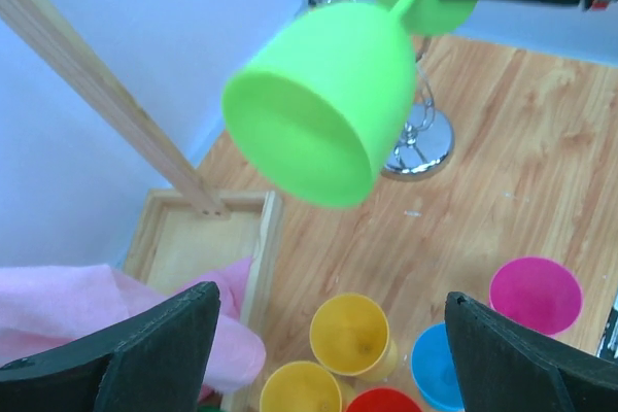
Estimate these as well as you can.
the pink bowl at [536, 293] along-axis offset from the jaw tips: 171 millimetres.
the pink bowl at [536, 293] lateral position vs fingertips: Right: 227 millimetres.
